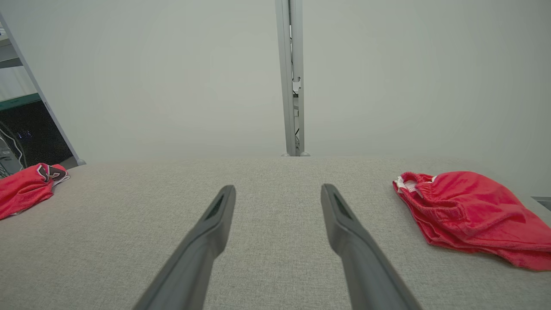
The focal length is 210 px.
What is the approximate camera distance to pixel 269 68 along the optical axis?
2.192 ft

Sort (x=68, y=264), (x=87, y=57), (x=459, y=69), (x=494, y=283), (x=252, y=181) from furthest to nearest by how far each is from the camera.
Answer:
(x=87, y=57) → (x=459, y=69) → (x=252, y=181) → (x=68, y=264) → (x=494, y=283)

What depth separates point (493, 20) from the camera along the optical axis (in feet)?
1.672

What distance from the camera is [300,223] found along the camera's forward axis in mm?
286

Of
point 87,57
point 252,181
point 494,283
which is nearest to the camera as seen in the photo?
point 494,283

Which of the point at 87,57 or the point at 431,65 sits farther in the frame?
the point at 87,57

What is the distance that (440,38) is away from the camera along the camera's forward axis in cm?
55.5

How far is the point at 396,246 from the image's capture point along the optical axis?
0.243 meters

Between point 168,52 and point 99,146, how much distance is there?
0.558 meters

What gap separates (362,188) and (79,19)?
1.001m

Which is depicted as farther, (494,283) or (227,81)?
(227,81)

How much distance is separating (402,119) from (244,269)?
689 millimetres

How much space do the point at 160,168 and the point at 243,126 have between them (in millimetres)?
361

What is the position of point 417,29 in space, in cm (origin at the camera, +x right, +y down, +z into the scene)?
(38.5, -38.6, 55.5)

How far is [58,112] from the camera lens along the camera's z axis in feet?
2.829

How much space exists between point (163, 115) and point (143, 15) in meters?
0.315

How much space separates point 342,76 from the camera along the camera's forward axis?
0.650m

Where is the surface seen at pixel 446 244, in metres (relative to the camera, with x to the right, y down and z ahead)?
(0.192, 0.081, 0.231)

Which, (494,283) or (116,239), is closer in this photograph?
(494,283)

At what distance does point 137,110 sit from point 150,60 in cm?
20.4

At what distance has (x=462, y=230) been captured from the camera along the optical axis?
0.696 ft

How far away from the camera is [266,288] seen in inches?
8.48

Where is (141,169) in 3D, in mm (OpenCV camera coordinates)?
(-314, -5, 498)
